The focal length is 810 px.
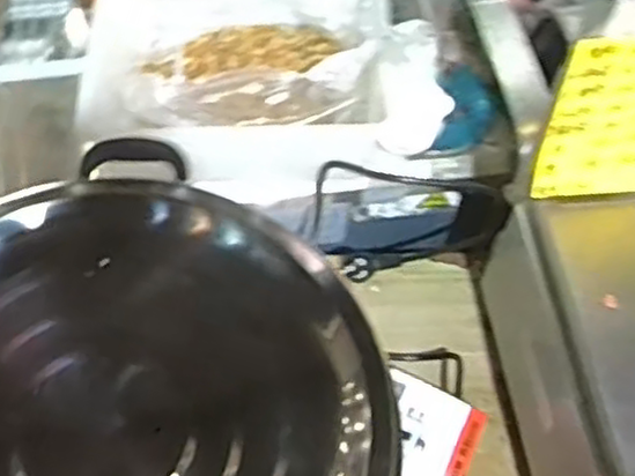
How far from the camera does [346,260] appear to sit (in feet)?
3.048

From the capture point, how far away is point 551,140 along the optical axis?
28.88 inches

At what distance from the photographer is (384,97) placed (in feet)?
2.812

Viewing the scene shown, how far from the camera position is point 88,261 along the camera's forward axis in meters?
0.674

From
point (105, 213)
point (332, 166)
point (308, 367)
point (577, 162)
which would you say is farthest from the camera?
point (332, 166)

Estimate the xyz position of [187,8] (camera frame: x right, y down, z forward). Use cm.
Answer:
(-14.7, -25.5, 92.6)

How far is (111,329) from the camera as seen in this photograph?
0.654m

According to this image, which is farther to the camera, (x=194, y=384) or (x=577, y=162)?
(x=577, y=162)

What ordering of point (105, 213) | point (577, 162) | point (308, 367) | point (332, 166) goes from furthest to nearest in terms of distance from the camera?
point (332, 166) → point (577, 162) → point (105, 213) → point (308, 367)

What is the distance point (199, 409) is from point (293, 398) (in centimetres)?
7.5

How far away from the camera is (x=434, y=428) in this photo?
806mm

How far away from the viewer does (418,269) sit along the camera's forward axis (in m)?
0.954

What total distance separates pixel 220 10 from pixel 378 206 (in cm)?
28.4

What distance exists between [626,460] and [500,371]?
230mm

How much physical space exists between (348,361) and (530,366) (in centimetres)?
25.0

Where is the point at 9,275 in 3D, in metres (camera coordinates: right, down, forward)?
(-0.251, 0.030, 0.636)

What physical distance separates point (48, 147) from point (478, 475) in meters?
0.640

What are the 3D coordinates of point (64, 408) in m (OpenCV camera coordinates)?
(-0.201, 0.135, 0.616)

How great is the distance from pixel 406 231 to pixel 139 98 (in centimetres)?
37.7

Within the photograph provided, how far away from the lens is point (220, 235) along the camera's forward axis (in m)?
0.560

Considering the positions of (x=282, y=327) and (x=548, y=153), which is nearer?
(x=282, y=327)

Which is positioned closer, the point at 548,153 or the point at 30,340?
the point at 30,340

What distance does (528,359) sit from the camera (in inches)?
31.16
